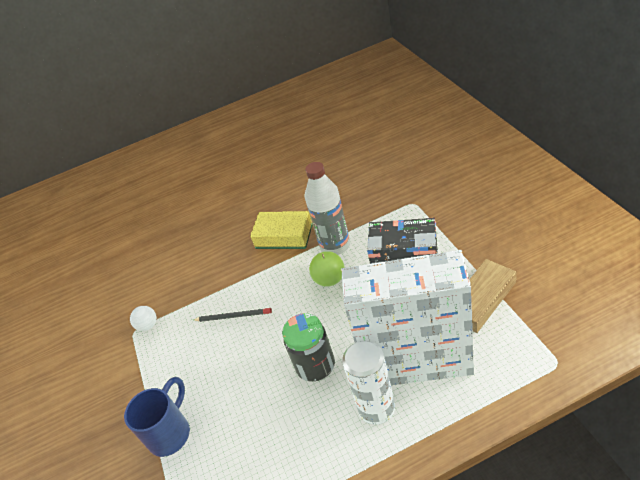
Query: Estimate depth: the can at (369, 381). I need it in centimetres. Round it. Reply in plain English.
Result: The photo places the can at (369, 381) at a depth of 74 centimetres.
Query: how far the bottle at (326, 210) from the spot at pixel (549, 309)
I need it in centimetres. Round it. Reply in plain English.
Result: As the crow flies, the bottle at (326, 210) to the spot at pixel (549, 309) is 38 centimetres.
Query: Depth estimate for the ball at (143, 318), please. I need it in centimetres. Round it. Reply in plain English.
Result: The distance between the lens and the ball at (143, 318) is 100 centimetres.
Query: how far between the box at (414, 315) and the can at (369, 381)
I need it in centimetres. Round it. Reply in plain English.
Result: Taking depth into account, the box at (414, 315) and the can at (369, 381) are 10 centimetres apart.
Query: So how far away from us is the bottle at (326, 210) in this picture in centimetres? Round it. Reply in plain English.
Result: The bottle at (326, 210) has a depth from the camera of 99 centimetres.
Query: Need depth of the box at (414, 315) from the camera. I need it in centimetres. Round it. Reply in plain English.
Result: The range from the camera to the box at (414, 315) is 74 centimetres.
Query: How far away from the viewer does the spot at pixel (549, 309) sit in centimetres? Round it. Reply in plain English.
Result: The photo places the spot at pixel (549, 309) at a depth of 90 centimetres.
